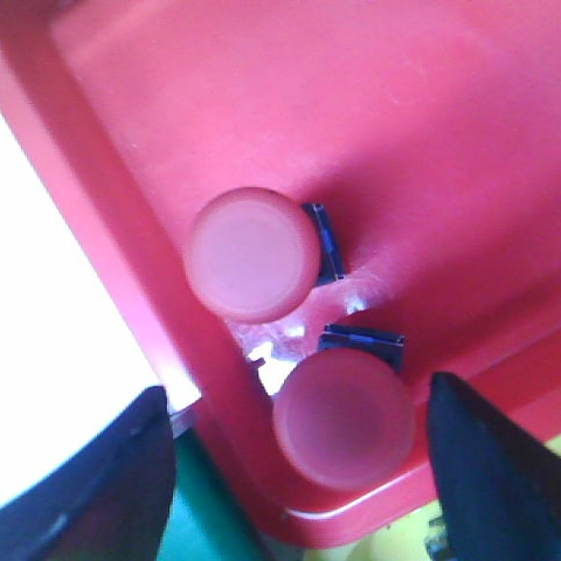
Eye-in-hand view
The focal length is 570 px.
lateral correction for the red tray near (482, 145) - right
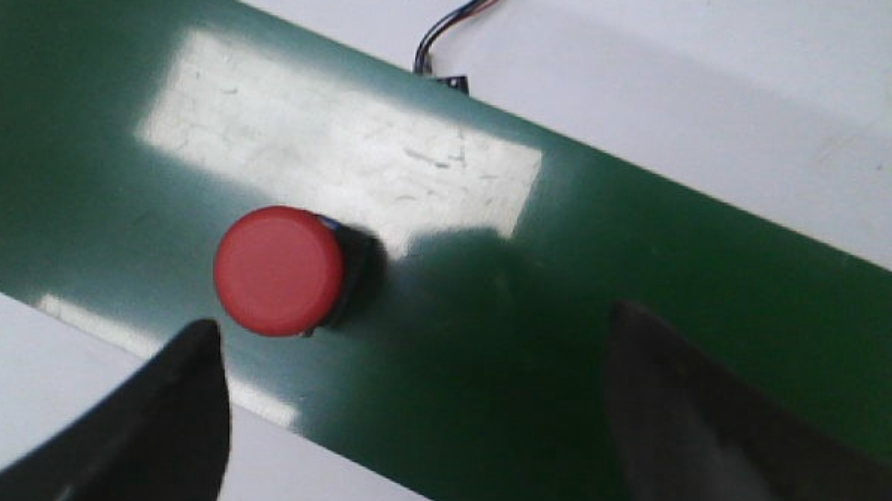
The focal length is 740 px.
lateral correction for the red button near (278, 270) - left
